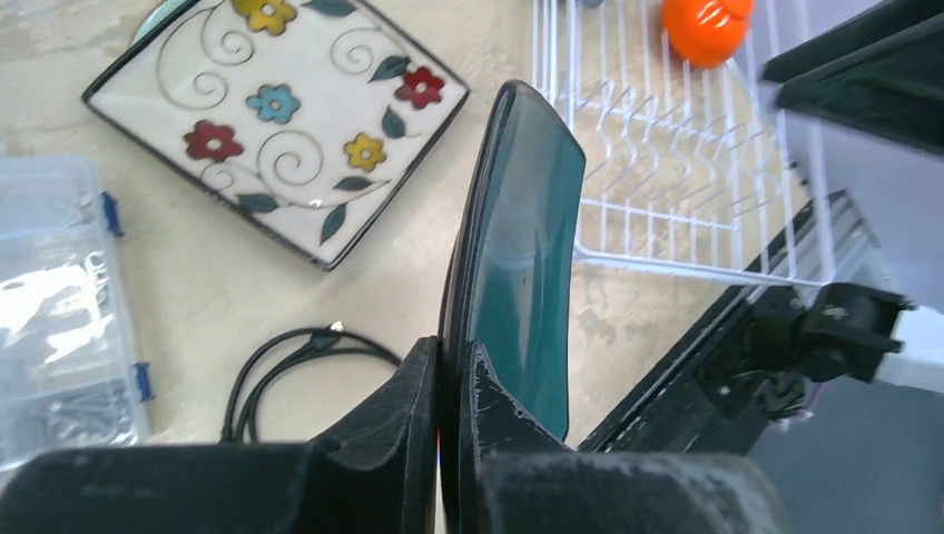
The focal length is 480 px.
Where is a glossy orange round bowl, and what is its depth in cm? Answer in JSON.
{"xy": [706, 25], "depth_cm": 53.9}
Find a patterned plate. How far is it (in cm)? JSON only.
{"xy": [283, 95], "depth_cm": 38.5}
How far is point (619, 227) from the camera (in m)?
0.53
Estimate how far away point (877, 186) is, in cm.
64.6
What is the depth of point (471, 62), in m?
0.49
